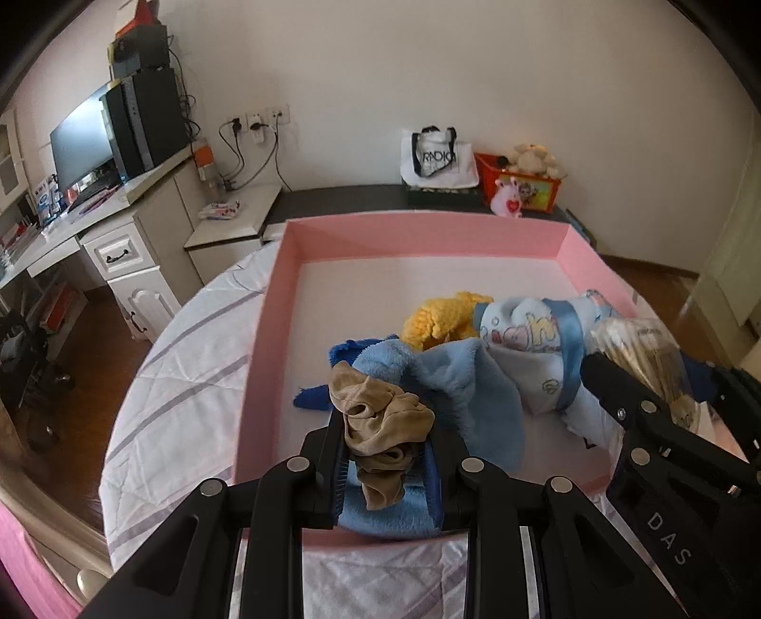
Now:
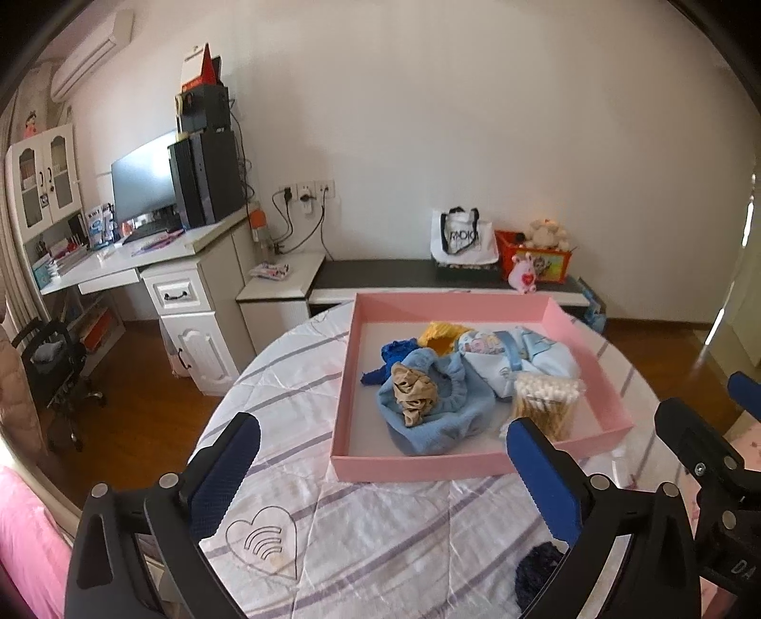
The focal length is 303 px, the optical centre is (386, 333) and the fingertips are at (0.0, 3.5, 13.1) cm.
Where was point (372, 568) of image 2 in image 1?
out of view
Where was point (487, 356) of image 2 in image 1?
[528, 356]
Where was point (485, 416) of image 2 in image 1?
[518, 457]
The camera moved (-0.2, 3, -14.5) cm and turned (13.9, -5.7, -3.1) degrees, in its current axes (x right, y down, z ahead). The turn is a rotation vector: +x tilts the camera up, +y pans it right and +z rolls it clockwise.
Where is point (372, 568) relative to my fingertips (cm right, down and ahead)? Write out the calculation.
Same point in image 1: out of view, so can't triangulate
Depth by eye ~ 22.2 cm
Right of the camera ~ -1.3 cm
Down from the camera ~ 22.1 cm
From the fingertips = (right, down, depth) - fingertips = (-1.3, 22.1, 22.2) - (0.0, 3.5, 13.1) = (-1.3, 18.6, 9.1) cm
Is that point where the fingertips would close? no
